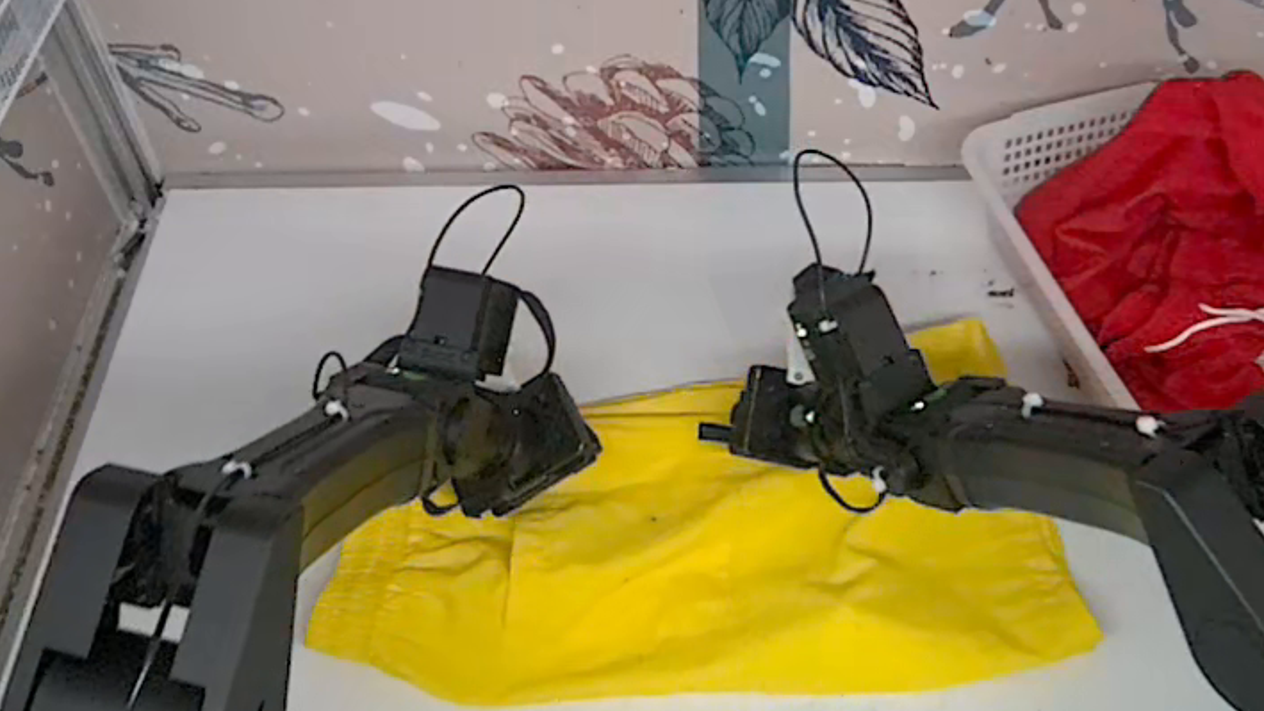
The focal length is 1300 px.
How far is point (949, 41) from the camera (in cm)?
120.5
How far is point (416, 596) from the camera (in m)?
0.916
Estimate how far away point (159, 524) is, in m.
0.549
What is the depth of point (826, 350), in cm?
83.2
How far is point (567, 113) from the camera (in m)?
1.255
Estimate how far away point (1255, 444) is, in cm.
61.8
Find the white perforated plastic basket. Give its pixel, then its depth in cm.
(1017, 145), 115.4 cm
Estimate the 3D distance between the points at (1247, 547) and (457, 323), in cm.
46.6
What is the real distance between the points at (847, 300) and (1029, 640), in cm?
29.1
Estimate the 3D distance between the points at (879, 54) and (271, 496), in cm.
82.0
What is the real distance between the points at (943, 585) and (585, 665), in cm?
26.1
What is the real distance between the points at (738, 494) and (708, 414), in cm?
9.6
